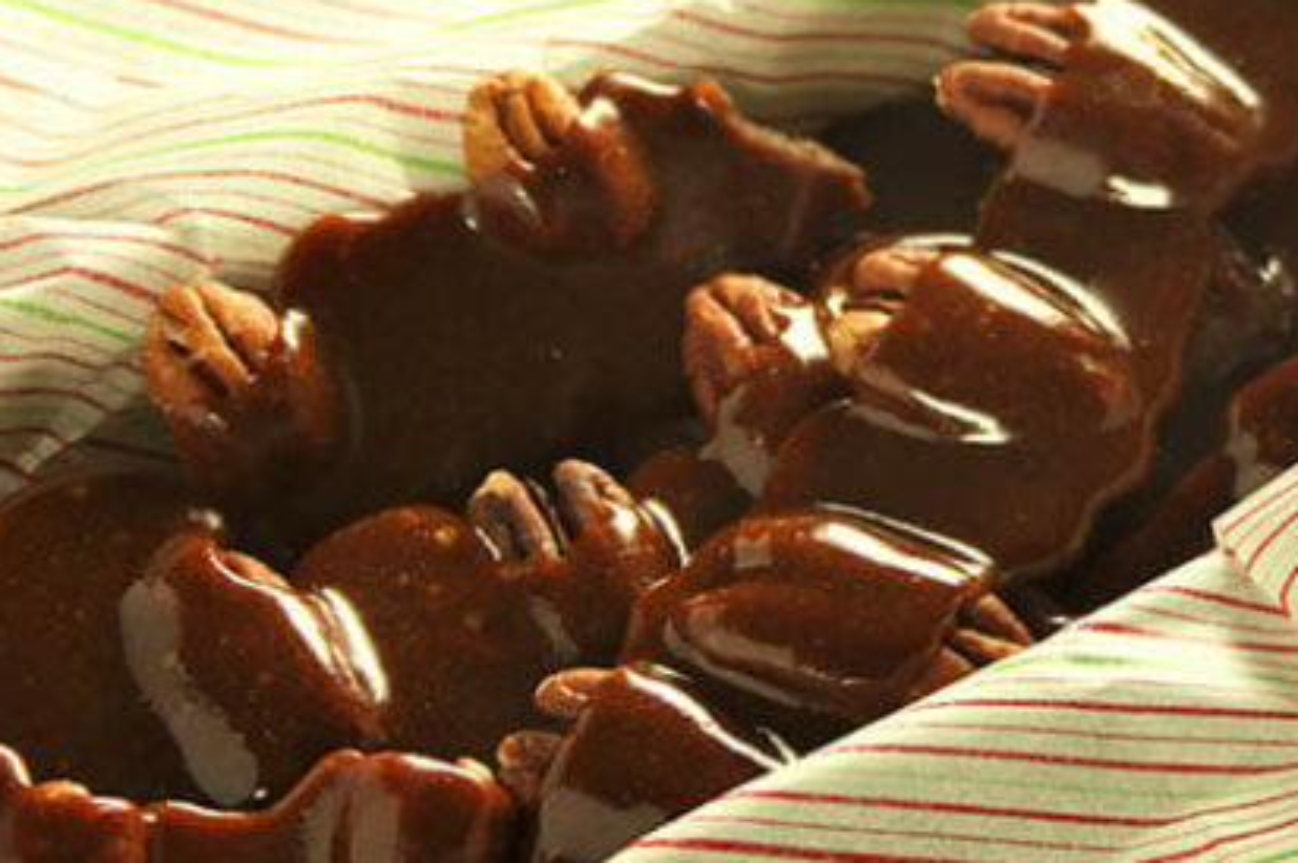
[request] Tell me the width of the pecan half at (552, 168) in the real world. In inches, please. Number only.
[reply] 0.6
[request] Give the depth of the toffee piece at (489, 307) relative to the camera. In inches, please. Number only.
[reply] 16.9
